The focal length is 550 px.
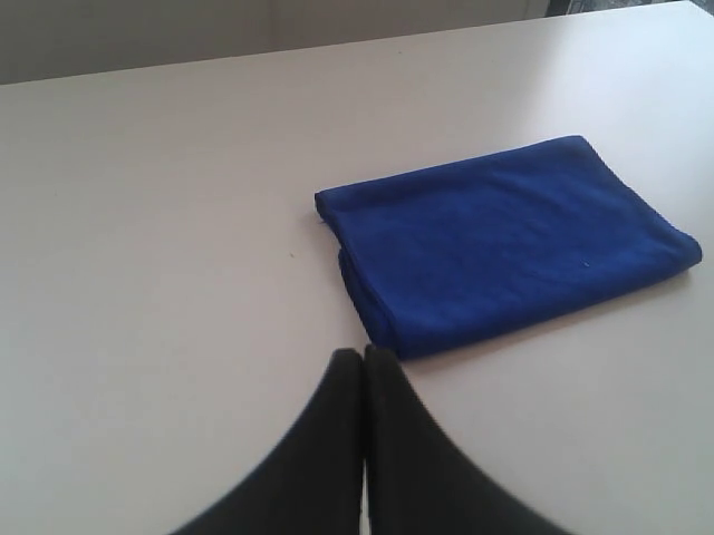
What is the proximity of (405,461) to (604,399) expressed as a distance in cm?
36.8

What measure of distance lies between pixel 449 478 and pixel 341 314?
36.6cm

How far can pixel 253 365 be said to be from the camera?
0.40 meters

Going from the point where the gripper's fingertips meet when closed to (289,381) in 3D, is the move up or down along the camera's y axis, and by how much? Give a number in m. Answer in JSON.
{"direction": "down", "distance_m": 0.067}

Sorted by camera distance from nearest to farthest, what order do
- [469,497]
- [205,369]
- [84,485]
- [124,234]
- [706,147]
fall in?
1. [469,497]
2. [84,485]
3. [205,369]
4. [124,234]
5. [706,147]

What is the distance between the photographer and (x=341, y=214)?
49.6cm

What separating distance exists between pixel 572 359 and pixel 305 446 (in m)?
0.38

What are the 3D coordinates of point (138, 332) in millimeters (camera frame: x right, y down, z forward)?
(-162, 67, 415)

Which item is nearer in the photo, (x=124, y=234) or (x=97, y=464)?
(x=97, y=464)

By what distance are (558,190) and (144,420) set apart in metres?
0.41

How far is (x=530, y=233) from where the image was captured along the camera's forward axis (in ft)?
1.60

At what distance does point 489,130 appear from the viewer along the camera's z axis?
2.028 feet

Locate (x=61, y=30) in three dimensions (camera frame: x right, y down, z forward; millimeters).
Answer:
(-397, -288, 751)

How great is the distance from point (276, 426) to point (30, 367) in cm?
18.1

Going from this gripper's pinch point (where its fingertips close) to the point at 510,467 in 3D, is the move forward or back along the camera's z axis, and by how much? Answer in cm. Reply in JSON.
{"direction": "forward", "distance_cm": 23.5}

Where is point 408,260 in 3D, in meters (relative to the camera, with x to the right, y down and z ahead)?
(0.046, 0.015, 0.465)

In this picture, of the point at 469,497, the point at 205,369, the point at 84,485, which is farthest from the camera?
the point at 205,369

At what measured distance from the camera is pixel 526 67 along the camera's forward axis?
2.386 ft

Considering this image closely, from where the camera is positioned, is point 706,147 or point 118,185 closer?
point 118,185

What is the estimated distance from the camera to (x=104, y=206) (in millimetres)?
507

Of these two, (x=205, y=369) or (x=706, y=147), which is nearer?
(x=205, y=369)

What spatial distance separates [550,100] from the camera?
2.201ft

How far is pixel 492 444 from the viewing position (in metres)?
0.37

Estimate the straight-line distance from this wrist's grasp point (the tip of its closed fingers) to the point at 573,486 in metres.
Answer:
0.29

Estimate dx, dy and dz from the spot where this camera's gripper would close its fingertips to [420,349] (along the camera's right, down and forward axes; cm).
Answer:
(4.5, 4.6, 27.9)

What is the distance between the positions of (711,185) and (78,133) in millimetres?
657

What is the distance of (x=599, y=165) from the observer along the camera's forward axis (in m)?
0.56
